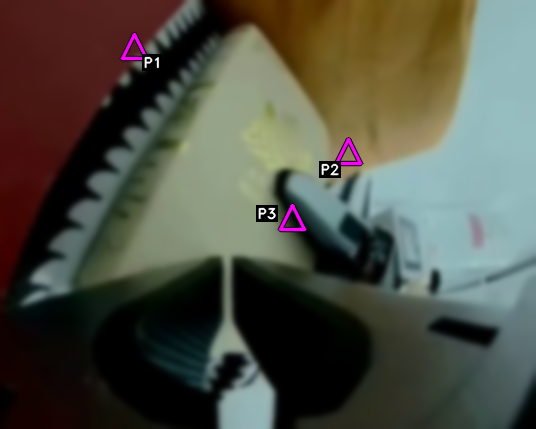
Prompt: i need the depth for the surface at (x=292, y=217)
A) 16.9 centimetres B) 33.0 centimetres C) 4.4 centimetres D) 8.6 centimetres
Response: A

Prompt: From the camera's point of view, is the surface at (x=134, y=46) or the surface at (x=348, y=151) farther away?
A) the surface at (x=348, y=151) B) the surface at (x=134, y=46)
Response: A

